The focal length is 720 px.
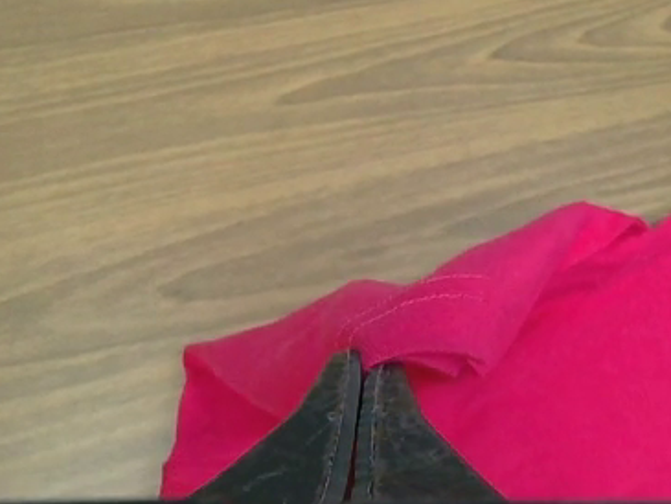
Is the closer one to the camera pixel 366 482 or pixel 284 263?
pixel 366 482

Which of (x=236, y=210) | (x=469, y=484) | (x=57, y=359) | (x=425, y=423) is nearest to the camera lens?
(x=469, y=484)

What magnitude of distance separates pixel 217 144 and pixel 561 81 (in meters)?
0.156

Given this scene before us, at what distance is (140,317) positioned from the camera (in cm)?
27.5

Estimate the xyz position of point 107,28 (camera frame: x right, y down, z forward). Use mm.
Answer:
(-93, -91, 308)

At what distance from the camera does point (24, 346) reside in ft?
0.880

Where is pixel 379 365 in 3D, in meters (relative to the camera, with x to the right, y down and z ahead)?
(0.008, 0.021, 0.135)

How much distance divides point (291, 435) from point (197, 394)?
0.580 feet

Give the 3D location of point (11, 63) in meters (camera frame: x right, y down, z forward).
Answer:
(-0.128, -0.074, 0.299)

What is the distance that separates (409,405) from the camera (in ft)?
0.363

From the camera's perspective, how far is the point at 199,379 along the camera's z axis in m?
0.267

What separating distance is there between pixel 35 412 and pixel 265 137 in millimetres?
136

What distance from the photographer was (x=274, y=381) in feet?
0.782

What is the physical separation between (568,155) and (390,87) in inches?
3.30

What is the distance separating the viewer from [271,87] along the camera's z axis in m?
0.308

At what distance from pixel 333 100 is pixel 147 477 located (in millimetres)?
167

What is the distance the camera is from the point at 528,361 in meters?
0.280

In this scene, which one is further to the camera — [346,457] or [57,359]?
[57,359]

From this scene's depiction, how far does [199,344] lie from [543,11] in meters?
0.216

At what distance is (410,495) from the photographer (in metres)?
0.076

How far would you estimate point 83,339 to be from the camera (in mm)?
271

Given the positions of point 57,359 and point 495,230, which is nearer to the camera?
point 57,359

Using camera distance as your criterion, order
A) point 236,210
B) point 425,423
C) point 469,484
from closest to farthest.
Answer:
point 469,484 → point 425,423 → point 236,210
